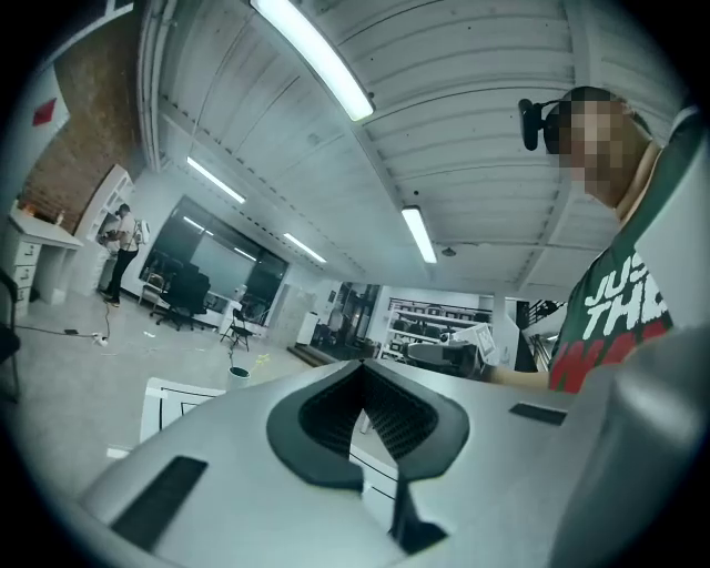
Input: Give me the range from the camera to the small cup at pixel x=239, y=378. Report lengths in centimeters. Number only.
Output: 45.3
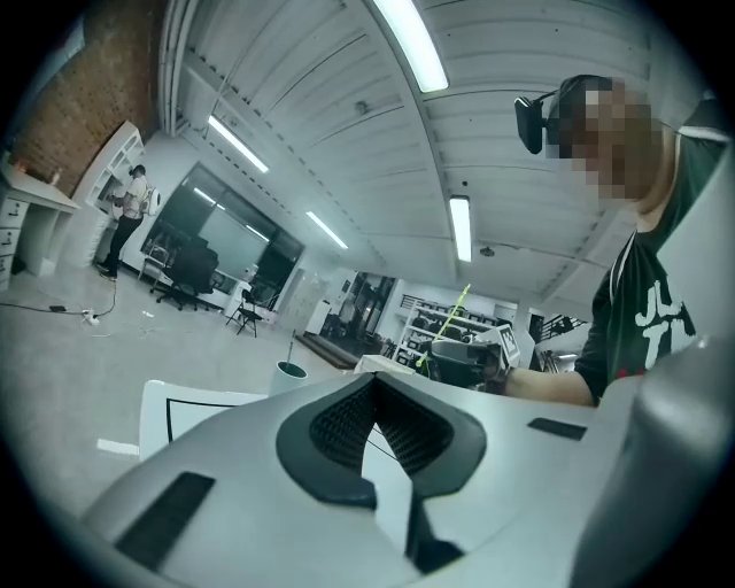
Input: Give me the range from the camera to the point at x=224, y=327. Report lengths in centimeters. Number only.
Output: 256.0
